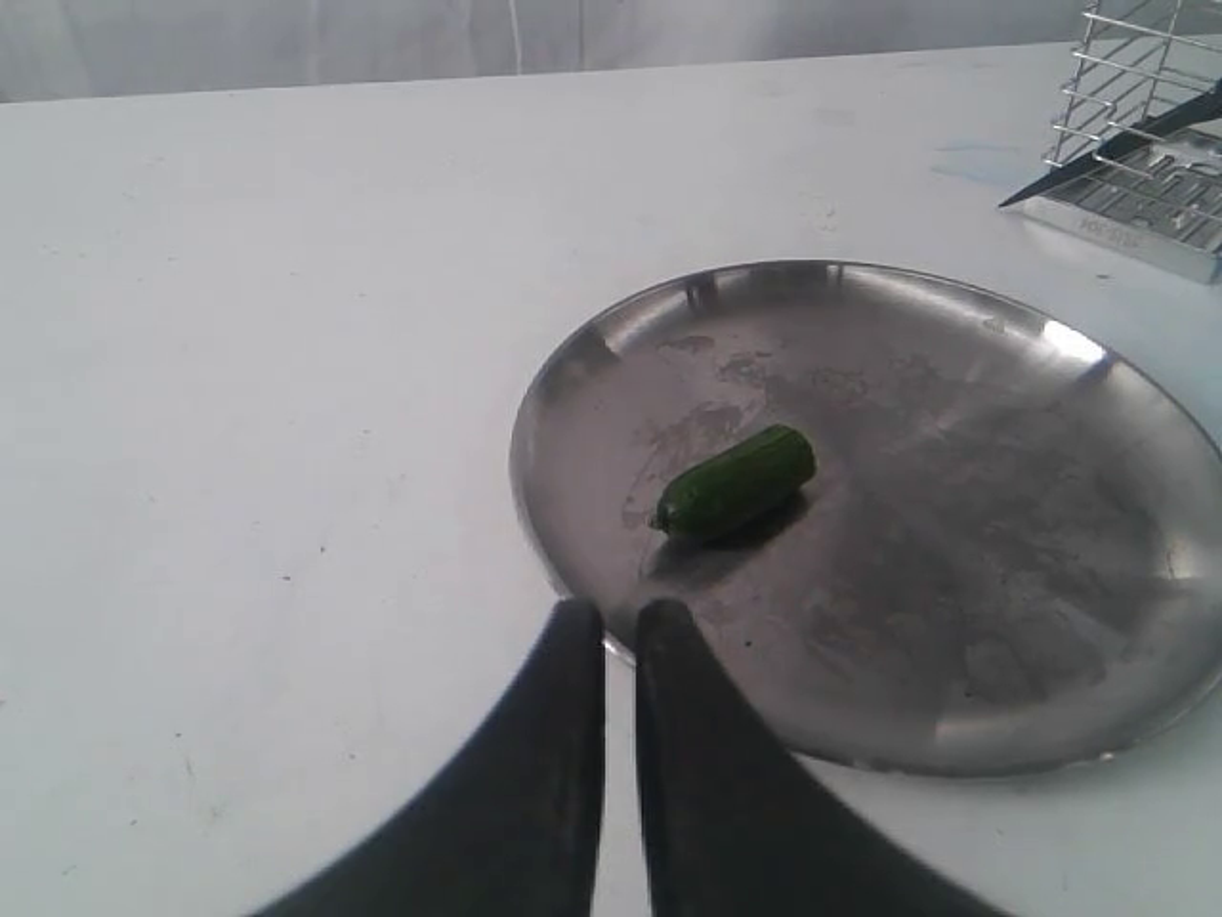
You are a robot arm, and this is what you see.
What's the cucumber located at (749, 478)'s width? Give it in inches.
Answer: 1.0
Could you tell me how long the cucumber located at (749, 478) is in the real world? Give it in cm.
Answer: 6.3
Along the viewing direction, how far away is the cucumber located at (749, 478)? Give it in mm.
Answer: 319
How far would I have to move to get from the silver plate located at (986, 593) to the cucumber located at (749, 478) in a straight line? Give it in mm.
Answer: 83
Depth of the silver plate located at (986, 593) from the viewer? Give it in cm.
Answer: 30.5
